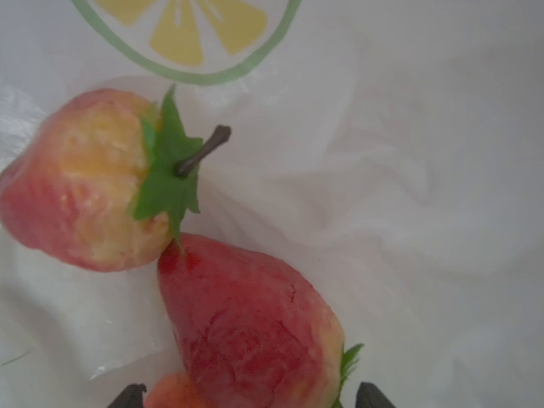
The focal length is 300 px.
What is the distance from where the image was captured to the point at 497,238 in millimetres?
182

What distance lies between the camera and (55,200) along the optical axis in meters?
0.072

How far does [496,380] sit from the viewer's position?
16.9 centimetres

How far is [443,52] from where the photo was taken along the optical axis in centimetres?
18.8

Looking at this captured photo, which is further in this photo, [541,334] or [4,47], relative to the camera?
[541,334]

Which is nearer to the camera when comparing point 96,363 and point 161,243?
point 161,243

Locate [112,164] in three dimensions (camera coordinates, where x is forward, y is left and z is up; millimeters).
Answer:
(74, 42, 10)

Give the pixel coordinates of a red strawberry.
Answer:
[247,347]

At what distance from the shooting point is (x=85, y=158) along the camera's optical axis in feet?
0.238

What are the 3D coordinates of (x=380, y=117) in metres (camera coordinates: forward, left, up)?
(0.170, -0.056, 0.042)

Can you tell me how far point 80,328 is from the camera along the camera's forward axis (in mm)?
114

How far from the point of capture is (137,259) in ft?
0.283

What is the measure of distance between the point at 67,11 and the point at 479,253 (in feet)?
0.772

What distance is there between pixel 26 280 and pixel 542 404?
0.890 feet

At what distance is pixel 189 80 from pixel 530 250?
20.6 centimetres

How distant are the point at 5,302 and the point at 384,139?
0.193 m

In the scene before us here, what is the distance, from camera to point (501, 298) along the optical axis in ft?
0.585

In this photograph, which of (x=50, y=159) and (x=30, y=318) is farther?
(x=30, y=318)
